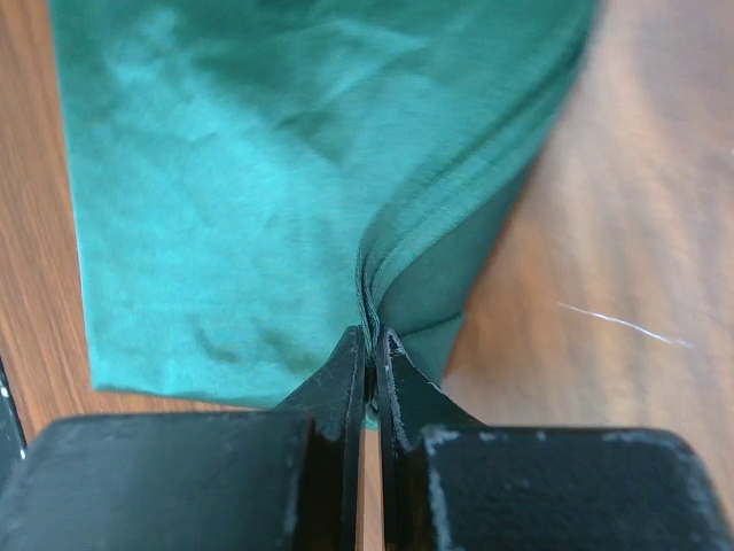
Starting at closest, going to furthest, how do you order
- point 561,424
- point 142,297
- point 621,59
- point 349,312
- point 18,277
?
point 561,424 → point 621,59 → point 349,312 → point 142,297 → point 18,277

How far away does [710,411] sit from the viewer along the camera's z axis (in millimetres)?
161

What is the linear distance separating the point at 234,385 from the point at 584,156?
182 millimetres

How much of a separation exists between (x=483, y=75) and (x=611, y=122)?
4.9cm

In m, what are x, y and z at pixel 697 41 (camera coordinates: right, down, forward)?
(0.106, -0.079, 0.147)

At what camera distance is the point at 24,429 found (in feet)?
0.903

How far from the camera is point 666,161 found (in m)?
0.154

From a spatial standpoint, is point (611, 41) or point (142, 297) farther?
point (142, 297)

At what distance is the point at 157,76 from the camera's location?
0.678 ft

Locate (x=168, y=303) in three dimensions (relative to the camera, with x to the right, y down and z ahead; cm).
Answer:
(-10.4, 1.0, 22.4)

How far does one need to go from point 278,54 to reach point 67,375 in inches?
8.44

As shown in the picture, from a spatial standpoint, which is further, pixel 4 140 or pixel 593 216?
pixel 4 140

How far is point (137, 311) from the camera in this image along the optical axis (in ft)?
0.755

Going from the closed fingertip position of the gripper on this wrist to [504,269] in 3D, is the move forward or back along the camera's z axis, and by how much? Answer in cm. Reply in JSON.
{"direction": "forward", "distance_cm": 2.6}

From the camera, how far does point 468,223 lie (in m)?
0.172

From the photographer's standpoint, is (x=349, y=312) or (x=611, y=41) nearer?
(x=611, y=41)

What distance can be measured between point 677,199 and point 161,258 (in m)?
0.222

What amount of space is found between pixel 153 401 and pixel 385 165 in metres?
0.176

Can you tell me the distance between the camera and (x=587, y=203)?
16.3 centimetres

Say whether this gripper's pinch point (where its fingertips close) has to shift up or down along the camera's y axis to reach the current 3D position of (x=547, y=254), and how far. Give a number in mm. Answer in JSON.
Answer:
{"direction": "up", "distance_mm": 29}

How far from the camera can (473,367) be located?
18.5 centimetres

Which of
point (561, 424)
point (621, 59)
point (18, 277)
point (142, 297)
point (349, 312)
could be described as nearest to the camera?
point (561, 424)

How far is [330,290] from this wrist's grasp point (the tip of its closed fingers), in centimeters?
5.3

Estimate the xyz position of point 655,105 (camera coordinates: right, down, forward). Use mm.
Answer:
(96, -61, 153)

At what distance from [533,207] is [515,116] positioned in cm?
3.4

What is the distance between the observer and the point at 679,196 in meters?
0.155

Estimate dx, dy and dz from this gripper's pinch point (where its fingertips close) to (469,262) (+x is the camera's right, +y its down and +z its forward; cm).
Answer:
(3.8, -2.6, 2.6)
